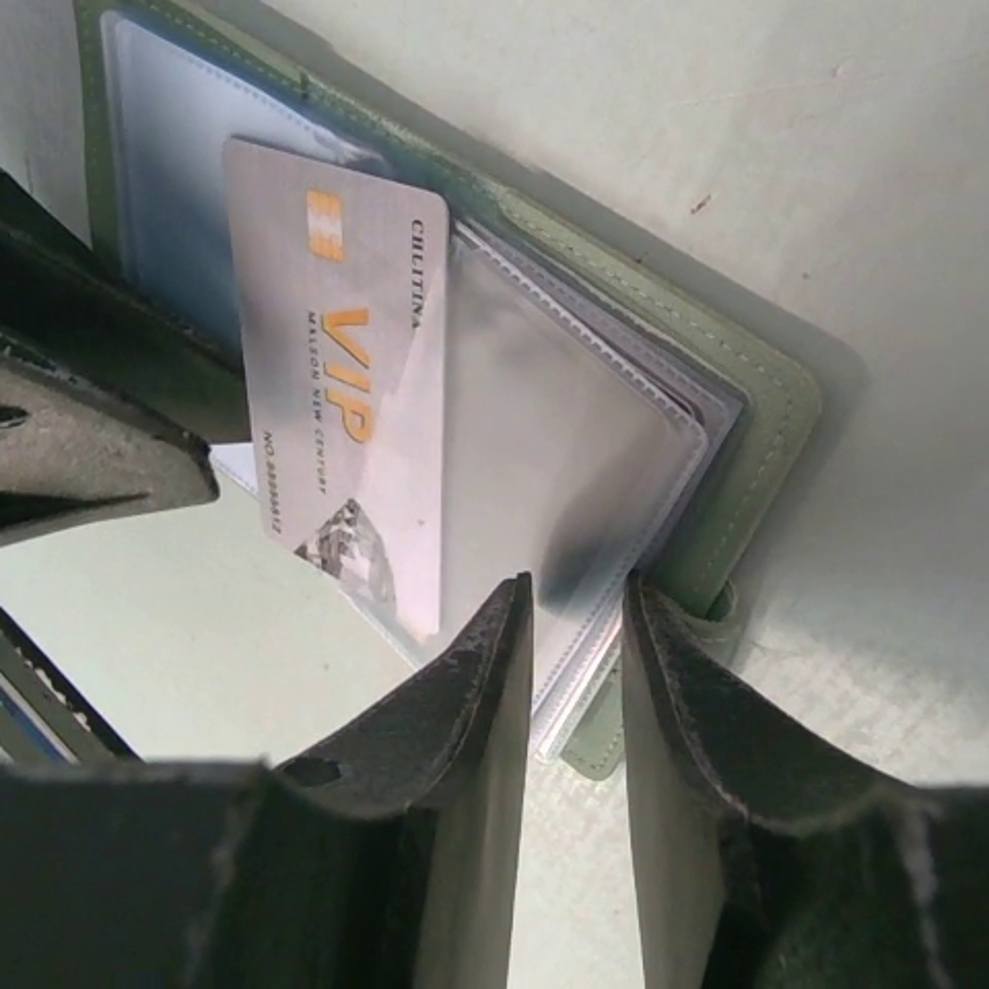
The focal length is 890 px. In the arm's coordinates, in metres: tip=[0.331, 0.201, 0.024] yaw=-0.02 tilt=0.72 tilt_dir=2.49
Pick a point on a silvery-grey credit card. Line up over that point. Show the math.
Silvery-grey credit card: pixel (336, 231)
Where the gripper would land: (579, 592)
Gap right in the picture ≈ -0.050 m
Gap up in the picture ≈ 0.054 m
Picture right, in the arm's axes = (cos(yaw), sin(yaw)) = (cos(-0.02), sin(-0.02)) = (1.000, -0.020)
Picture up, in the arm's axes = (-sin(yaw), cos(yaw)) = (0.020, 1.000)
Move = gap right × picture right + gap up × picture up = -0.050 × (1.000, -0.020) + 0.054 × (0.020, 1.000) = (-0.049, 0.055) m
Goal = tip + move = (0.331, 0.201) + (-0.049, 0.055) = (0.282, 0.256) m
Distance to move = √((-0.049)² + 0.055²) = 0.074 m
Lined up before the move (within 0.02 m)? 0.074 ≥ 0.02, so no
